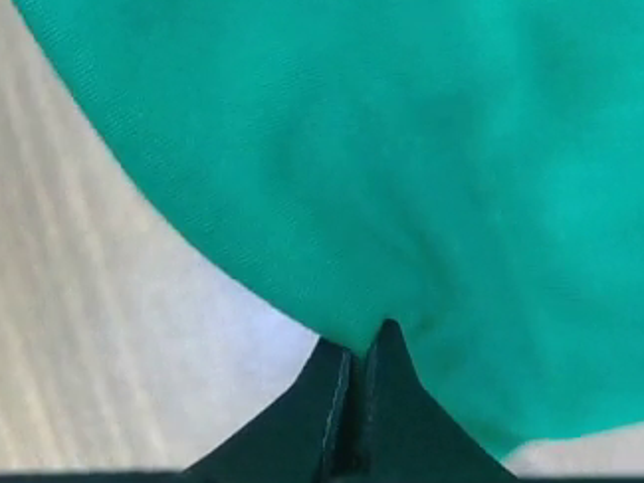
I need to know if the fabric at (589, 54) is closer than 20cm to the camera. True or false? True
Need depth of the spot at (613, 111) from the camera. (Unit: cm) 15.6
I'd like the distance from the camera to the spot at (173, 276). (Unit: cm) 19.7
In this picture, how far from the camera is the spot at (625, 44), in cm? 15.1
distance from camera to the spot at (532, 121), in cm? 16.0
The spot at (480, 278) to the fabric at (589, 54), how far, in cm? 5.5
